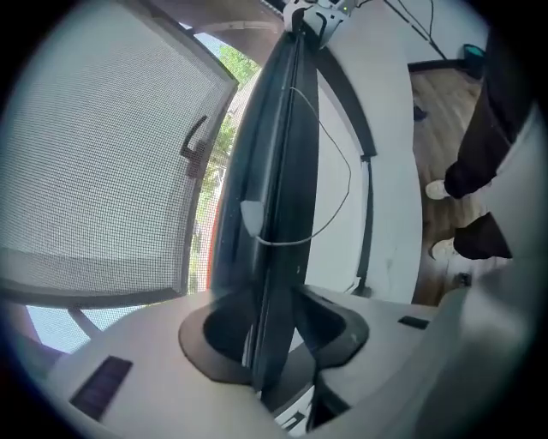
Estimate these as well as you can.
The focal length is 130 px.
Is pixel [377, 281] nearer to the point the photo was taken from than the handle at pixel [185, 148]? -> nope
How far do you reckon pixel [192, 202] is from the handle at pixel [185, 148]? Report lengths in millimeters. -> It comes to 157 mm.
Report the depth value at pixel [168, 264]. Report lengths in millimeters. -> Roughly 290 mm from the viewpoint.
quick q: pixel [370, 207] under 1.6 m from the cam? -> yep
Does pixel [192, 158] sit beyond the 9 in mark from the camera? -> yep
